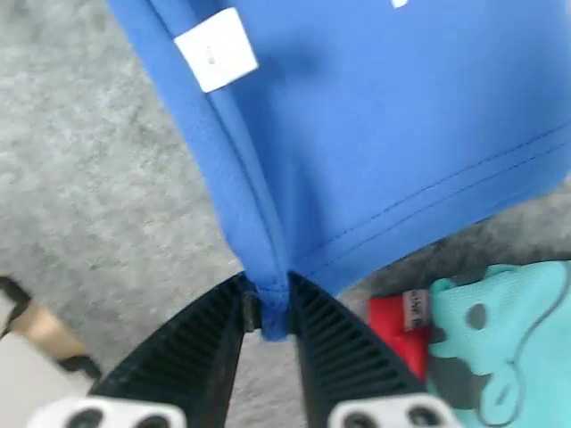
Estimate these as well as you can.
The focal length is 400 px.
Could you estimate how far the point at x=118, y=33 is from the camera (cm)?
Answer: About 14.7 cm from the camera.
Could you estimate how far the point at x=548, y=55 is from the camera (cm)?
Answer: About 14.9 cm from the camera.
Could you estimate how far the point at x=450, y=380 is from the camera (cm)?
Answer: About 15.6 cm from the camera.
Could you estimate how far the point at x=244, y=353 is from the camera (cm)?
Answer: About 21.1 cm from the camera.
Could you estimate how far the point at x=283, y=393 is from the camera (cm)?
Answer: About 22.5 cm from the camera.
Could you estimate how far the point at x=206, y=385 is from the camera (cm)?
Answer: About 8.5 cm from the camera.
